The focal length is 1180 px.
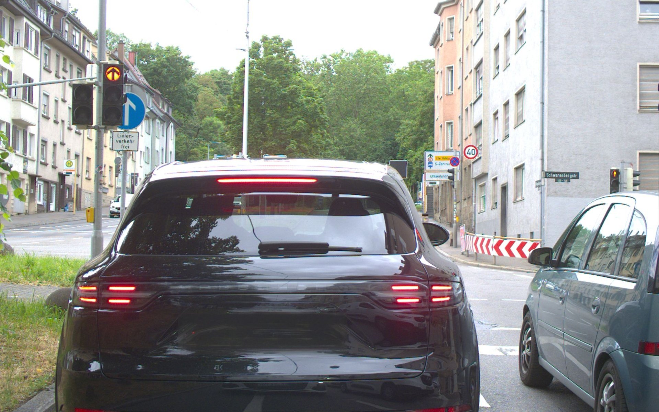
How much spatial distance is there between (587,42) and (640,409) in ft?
102

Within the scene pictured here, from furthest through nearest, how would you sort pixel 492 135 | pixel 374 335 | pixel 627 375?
pixel 492 135
pixel 627 375
pixel 374 335

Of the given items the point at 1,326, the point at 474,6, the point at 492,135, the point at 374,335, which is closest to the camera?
the point at 374,335

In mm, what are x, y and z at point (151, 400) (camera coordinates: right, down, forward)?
(-746, 833, 4978)

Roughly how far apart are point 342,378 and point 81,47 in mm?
75665

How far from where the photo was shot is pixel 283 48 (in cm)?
6236

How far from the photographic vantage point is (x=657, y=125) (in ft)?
118

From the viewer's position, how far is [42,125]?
71223mm

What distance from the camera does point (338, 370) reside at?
483 cm

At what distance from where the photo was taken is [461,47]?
212ft

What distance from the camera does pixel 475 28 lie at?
5971 cm

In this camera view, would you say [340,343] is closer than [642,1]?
Yes

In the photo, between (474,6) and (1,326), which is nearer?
(1,326)

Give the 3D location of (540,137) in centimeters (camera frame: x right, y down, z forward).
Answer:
(714, -213, 3942)

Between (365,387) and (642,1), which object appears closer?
(365,387)

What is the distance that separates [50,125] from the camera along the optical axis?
72.9 meters

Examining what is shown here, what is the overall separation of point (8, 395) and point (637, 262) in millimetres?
4182

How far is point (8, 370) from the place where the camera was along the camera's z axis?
895 centimetres

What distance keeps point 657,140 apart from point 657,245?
100 feet

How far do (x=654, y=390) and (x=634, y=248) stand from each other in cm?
98

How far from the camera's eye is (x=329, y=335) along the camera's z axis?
4.88m

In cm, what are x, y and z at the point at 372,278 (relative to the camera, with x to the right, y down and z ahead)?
(19, 32, 488)

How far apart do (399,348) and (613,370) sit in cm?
253
